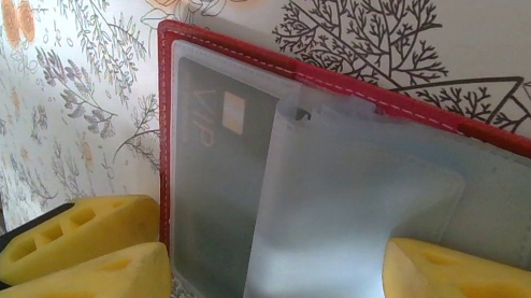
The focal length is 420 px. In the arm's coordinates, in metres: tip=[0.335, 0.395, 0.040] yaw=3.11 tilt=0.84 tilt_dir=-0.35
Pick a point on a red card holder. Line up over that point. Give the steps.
Red card holder: pixel (395, 104)
Spot straight below the gripper: (313, 239)
Offset right in the image ≈ 0.014 m
Offset up in the image ≈ 0.033 m
Image right, in the arm's axes = (cos(yaw), sin(yaw)) = (cos(3.11), sin(3.11)) = (-1.000, 0.032)
Image up, in the arm's axes = (-sin(yaw), cos(yaw)) = (-0.032, -1.000)
Move = offset right × image right + offset up × image up = 0.014 × (-1.000, 0.032) + 0.033 × (-0.032, -1.000) = (-0.015, -0.033) m
New position = tip + move = (0.335, 0.395) + (-0.015, -0.033) = (0.320, 0.362) m
Length of the move = √((-0.015)² + (-0.033)²) = 0.036 m
Already lined up (within 0.02 m)? 0.036 ≥ 0.02, so no
